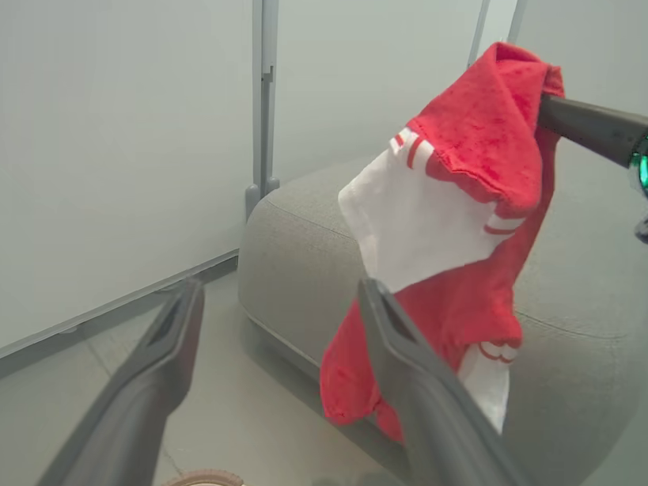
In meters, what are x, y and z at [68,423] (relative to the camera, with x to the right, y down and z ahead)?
(-0.411, 0.292, 0.588)

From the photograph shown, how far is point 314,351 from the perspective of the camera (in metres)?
0.597

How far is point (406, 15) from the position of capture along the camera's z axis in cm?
115.5

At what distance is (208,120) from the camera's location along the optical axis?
77.6 cm

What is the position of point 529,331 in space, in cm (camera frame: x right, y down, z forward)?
(20.3, 8.8, 40.7)

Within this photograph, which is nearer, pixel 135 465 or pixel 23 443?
pixel 135 465

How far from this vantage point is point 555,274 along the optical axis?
43.8cm

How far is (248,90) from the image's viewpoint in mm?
834

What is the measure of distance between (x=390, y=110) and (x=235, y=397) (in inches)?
40.63

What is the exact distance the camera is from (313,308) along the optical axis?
566 millimetres

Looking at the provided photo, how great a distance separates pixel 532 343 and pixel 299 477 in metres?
0.373

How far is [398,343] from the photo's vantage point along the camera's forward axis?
84 millimetres

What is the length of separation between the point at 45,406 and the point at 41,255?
0.256m

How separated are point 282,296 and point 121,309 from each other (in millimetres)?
460

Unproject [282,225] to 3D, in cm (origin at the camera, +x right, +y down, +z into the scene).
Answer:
(-6.4, -2.5, 58.8)

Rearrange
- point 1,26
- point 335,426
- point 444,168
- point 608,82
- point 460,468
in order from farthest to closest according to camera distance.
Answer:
point 608,82, point 335,426, point 1,26, point 444,168, point 460,468

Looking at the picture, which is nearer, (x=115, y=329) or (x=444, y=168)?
(x=444, y=168)

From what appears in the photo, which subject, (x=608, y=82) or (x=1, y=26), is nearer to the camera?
(x=1, y=26)

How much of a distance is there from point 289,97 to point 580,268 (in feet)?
2.358

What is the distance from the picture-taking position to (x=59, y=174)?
584 millimetres

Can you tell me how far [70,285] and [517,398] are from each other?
0.711m

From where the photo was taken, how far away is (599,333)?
1.299 ft

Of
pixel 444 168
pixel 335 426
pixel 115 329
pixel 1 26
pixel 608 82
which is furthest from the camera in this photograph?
pixel 608 82
